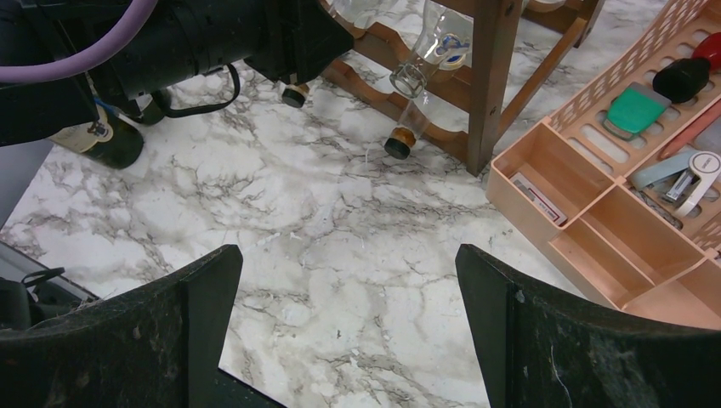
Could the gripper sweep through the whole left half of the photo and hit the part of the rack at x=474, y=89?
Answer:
no
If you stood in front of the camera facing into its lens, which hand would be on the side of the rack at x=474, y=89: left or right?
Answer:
left
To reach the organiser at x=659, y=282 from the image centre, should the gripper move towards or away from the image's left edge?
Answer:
away from
